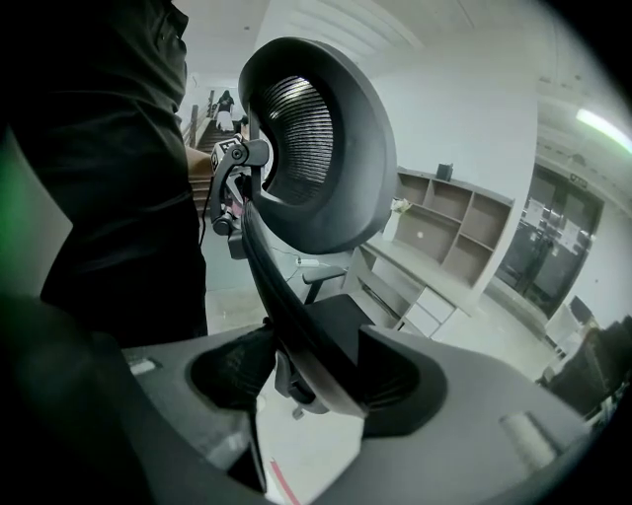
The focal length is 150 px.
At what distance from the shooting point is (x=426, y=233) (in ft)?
3.603

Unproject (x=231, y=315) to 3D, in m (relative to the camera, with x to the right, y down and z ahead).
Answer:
(-0.725, 0.560, 1.132)

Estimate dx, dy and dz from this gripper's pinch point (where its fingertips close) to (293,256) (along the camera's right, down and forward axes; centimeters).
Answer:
(-24.7, 2.3, 161.2)

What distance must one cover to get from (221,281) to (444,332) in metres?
1.871

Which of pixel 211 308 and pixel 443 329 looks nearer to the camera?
pixel 443 329

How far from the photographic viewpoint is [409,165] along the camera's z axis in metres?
1.158

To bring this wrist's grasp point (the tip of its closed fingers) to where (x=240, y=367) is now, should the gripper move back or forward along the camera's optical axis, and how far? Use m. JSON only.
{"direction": "back", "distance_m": 0.039}

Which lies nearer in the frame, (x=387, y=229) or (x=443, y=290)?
(x=443, y=290)

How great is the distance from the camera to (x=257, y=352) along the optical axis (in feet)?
0.264

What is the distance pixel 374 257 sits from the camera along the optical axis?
5.035 feet

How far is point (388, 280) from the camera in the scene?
4.585 feet

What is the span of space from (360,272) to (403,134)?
4.914 feet

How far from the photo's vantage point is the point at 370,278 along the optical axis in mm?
1508

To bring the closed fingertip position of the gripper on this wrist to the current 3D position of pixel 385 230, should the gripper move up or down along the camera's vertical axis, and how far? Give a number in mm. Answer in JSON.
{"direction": "up", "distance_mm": 230}

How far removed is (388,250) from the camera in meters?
1.073

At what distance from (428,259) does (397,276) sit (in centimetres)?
35.4

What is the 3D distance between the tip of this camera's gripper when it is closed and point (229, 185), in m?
0.413

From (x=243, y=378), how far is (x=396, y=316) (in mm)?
1421

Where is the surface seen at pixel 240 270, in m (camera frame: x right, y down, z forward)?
(-0.821, 0.223, 1.523)

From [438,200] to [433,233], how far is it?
10.56 inches

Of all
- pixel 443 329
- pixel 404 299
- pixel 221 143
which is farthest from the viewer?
pixel 404 299

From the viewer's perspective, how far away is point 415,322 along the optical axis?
0.831 m

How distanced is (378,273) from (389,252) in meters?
0.566

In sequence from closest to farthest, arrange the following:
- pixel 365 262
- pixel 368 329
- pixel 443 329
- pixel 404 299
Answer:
pixel 368 329 < pixel 443 329 < pixel 404 299 < pixel 365 262

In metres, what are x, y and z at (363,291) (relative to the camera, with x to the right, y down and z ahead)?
(0.554, 0.472, 1.636)

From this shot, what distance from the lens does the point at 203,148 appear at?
11.555ft

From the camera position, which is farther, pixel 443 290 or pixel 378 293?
pixel 378 293
